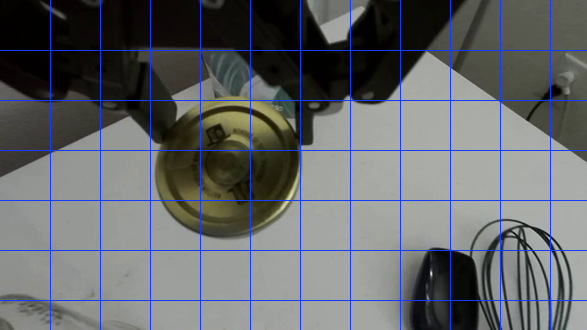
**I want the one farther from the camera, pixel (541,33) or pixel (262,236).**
Pixel (541,33).

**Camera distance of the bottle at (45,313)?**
310 mm.

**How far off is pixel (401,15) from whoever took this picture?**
81 mm.

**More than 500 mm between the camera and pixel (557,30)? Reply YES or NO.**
YES.

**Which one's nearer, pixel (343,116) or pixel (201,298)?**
Pixel (201,298).

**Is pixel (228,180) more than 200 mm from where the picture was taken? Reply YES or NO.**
NO.

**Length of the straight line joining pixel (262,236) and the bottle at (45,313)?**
209 mm.

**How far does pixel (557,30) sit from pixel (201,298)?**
1253 mm.

